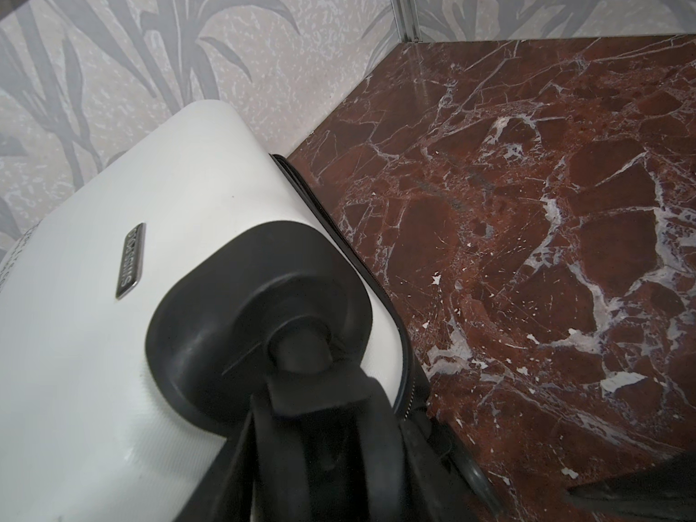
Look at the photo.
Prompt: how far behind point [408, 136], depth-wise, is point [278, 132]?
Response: 12.5 cm

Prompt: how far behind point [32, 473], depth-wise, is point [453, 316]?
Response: 20.5 cm

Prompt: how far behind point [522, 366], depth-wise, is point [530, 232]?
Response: 6.2 cm

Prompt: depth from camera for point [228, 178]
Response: 18.2 cm

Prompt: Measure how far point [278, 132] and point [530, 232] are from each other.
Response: 48.5 cm

